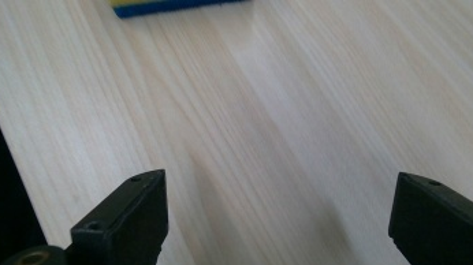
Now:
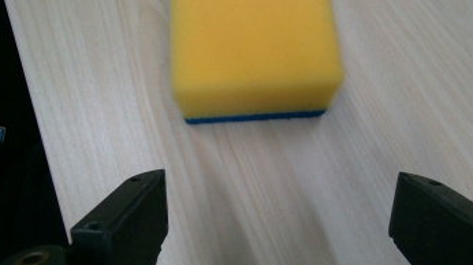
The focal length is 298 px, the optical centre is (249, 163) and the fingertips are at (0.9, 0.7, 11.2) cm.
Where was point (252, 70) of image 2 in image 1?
out of view
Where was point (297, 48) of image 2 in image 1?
out of view
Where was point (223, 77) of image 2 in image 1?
out of view
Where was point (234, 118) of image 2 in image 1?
[164, 5]
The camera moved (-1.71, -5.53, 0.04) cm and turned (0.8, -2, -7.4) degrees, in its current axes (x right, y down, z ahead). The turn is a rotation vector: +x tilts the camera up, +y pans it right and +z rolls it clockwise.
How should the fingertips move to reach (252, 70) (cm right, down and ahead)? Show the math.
Match in image 1: out of view, so can't triangulate
Depth by eye ≈ 11.8 cm
Right of the camera = (x - centre x) · depth / focal length = (252 - 249) · 11.8 / 298 = 0.1 cm
Down from the camera = (y - centre y) · depth / focal length = (70 - 163) · 11.8 / 298 = -3.7 cm
From the fingertips = (right, down, depth) - fingertips = (0.1, -3.7, 11.8) - (0.9, 0.7, 11.2) = (-0.8, -4.4, 0.6) cm
Would the fingertips close on that exact spot? no
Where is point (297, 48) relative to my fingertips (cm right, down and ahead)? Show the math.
Match in image 1: out of view, so can't triangulate
Depth by eye ≈ 12.1 cm
Right of the camera = (x - centre x) · depth / focal length = (297 - 249) · 12.1 / 298 = 1.9 cm
Down from the camera = (y - centre y) · depth / focal length = (48 - 163) · 12.1 / 298 = -4.7 cm
From the fingertips = (right, down, depth) - fingertips = (1.9, -4.7, 12.1) - (0.9, 0.7, 11.2) = (1.0, -5.4, 0.9) cm
Would the fingertips close on that exact spot? no
